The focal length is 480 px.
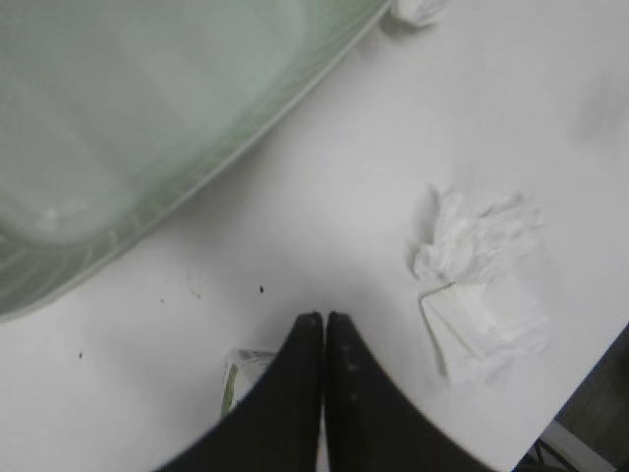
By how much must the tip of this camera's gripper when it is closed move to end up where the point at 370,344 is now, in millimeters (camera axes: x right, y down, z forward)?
(25, 31, 130)

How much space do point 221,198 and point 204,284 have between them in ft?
0.14

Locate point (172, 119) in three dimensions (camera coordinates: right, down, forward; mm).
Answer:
(-67, -48, 224)

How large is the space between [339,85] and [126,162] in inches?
4.44

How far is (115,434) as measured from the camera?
0.21 meters

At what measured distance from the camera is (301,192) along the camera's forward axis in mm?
243

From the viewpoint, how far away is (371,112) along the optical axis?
10.14 inches

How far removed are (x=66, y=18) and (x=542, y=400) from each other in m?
0.32

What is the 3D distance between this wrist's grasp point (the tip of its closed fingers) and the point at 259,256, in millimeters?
120

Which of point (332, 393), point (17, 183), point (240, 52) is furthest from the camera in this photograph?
point (240, 52)

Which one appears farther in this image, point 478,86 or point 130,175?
point 478,86

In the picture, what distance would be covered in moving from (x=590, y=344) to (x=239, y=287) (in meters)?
0.22

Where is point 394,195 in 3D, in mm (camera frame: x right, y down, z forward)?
(42, -15, 259)

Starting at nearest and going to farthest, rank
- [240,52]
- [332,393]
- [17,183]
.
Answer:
[332,393] → [17,183] → [240,52]

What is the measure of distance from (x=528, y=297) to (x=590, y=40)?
0.571ft

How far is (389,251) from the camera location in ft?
0.84

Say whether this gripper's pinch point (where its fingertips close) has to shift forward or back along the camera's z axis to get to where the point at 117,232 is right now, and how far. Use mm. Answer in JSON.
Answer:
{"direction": "forward", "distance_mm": 72}

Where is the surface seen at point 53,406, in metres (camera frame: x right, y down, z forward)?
(-0.111, 0.078, 0.206)

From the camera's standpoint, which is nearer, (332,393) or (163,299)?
(332,393)

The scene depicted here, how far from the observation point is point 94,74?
214 mm

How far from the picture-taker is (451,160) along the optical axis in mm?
272

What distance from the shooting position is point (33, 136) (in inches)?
8.12

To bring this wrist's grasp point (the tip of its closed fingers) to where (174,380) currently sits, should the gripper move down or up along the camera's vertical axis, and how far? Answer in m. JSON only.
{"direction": "down", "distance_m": 0.039}

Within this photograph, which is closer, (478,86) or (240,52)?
(240,52)

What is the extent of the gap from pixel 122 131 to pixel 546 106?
0.790ft

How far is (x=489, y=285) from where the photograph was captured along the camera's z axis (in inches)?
10.14

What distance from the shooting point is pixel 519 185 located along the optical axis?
11.21 inches
